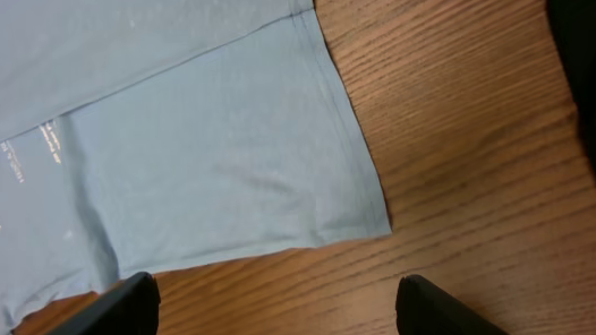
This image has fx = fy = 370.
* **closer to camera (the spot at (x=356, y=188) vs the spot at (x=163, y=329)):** spot at (x=356, y=188)
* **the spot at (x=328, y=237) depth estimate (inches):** 10.4
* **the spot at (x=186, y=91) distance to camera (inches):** 10.6
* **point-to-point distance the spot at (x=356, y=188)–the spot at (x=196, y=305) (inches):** 6.8
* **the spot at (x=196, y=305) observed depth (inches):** 12.2
